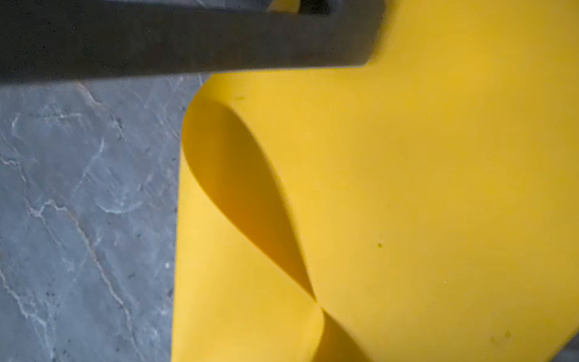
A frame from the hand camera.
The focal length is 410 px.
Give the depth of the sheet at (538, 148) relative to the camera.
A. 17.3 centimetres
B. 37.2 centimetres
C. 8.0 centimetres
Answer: C
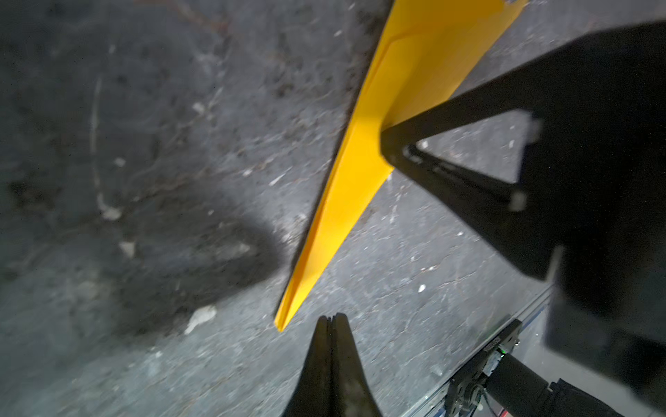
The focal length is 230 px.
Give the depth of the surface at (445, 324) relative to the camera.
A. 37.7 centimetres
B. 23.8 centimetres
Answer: B
